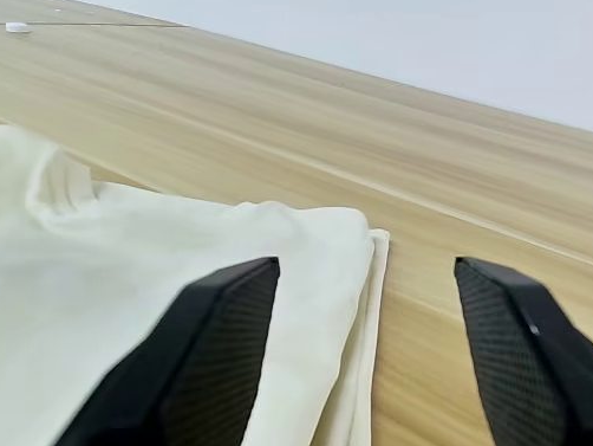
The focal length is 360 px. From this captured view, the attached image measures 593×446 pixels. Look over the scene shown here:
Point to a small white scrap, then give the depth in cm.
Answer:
[17,26], 60.5 cm

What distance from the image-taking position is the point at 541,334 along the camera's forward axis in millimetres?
56

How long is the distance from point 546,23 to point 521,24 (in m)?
0.029

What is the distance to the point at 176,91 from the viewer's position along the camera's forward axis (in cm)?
46.0

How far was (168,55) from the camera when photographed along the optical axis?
1.930ft

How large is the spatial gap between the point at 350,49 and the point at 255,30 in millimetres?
185

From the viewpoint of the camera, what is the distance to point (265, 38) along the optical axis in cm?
66.0

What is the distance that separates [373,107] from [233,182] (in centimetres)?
26.7

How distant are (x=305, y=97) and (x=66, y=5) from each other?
0.604m

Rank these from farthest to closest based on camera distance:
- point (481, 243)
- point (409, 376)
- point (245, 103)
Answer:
point (245, 103)
point (481, 243)
point (409, 376)

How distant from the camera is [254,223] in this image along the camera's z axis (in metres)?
0.252

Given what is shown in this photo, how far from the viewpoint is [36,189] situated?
0.248 m

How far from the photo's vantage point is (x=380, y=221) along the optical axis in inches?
10.71

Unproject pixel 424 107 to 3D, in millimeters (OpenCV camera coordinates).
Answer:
(182, -164, 502)

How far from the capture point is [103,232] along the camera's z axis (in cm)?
23.9

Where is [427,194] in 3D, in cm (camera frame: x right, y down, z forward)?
(11.5, -2.5, 30.7)

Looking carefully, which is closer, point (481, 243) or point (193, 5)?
point (481, 243)

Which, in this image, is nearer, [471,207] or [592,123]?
[471,207]

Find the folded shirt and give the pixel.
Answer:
(90, 290)
